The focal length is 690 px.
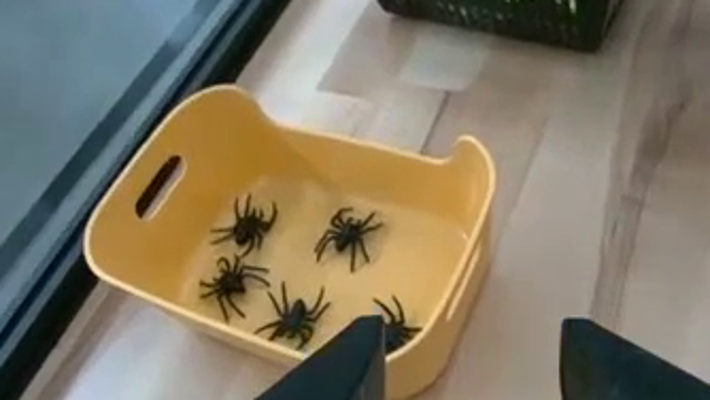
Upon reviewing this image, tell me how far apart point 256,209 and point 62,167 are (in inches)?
59.96

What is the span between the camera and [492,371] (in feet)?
0.871

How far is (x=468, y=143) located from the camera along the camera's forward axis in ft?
0.854

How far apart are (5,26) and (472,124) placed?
2.186 metres

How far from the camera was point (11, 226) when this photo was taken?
5.383 feet

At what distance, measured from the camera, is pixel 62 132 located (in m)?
1.793

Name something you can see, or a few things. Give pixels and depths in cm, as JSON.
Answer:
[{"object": "smooth yellow tub", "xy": [186, 243], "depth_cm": 32.7}]

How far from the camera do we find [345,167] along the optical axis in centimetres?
31.6

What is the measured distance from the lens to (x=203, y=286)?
320mm

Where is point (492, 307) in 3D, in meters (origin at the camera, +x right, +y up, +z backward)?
(0.057, -0.045, -0.281)

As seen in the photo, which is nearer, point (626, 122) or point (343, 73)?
point (626, 122)

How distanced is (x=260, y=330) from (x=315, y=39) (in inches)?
7.57

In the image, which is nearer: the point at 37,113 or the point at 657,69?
the point at 657,69

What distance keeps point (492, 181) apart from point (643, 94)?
5.14 inches

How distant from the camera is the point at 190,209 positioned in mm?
328

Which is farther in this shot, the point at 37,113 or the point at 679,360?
the point at 37,113

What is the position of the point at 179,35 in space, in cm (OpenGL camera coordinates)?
(-46.4, 43.8, -190.3)

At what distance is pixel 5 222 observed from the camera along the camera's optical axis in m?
1.655
